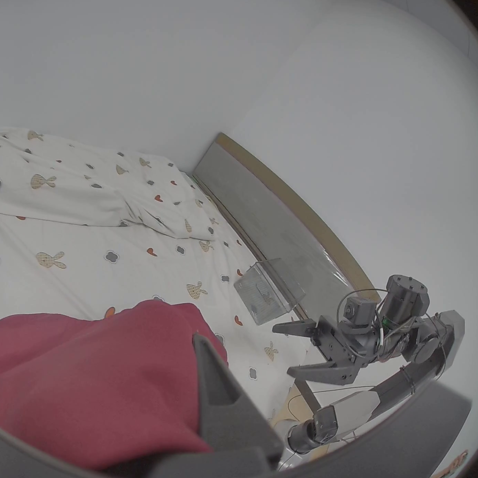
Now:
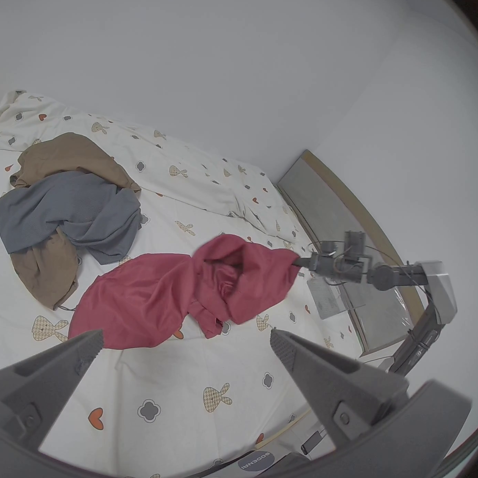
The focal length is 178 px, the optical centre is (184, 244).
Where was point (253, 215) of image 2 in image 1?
[153, 218]
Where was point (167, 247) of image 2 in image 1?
[22, 298]
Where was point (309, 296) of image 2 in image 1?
[238, 303]
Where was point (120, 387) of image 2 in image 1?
out of view
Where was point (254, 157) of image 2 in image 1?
[160, 147]
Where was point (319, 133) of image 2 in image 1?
[233, 113]
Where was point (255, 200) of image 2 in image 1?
[158, 199]
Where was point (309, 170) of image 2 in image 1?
[225, 154]
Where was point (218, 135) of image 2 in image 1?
[111, 125]
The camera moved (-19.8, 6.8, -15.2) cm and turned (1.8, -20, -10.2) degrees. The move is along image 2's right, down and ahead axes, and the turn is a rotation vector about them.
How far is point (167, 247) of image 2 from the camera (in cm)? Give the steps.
In image 1: (22, 298)
Lens distortion: too large to triangulate
Depth ≈ 55.6 cm
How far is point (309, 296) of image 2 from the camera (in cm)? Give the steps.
In image 1: (238, 303)
Lens distortion: too large to triangulate
Depth ≈ 72.0 cm
